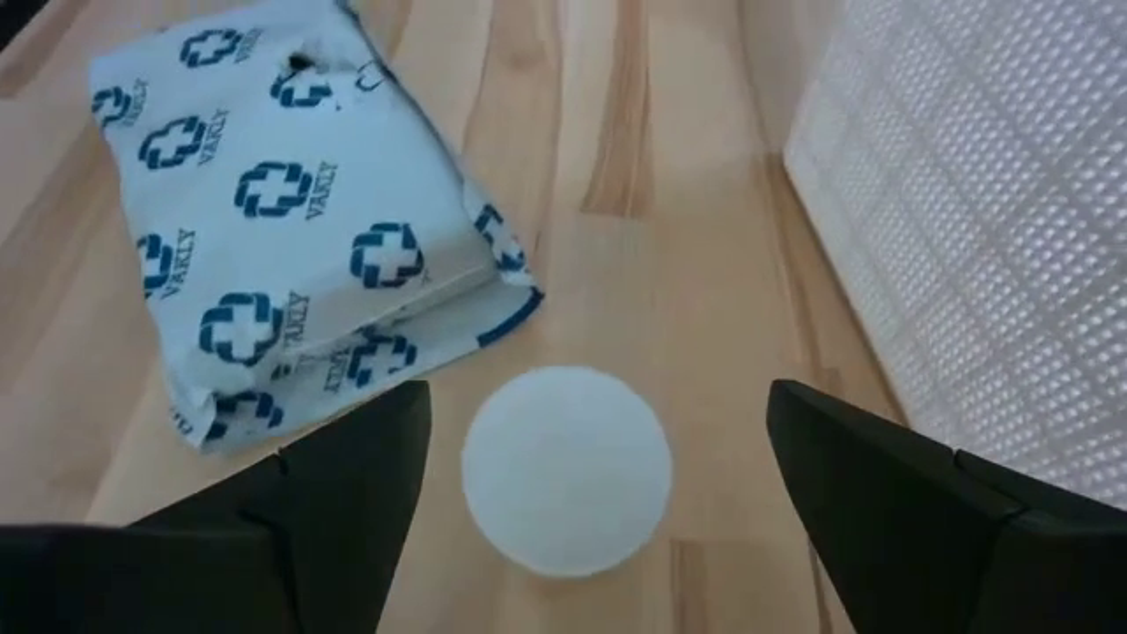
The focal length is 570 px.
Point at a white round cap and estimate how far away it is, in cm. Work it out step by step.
Pixel: (566, 451)
Edges: (472, 423), (660, 517)
Apparent span = √((660 - 472)² + (517 - 423)²) = 210 px
Physical span ≈ 4.4 cm
Depth = focal length × physical span / apparent span = 570 × 4.4 / 210 = 11.9 cm
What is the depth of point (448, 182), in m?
0.19
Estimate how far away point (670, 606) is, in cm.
16.9
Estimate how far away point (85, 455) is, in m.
0.18
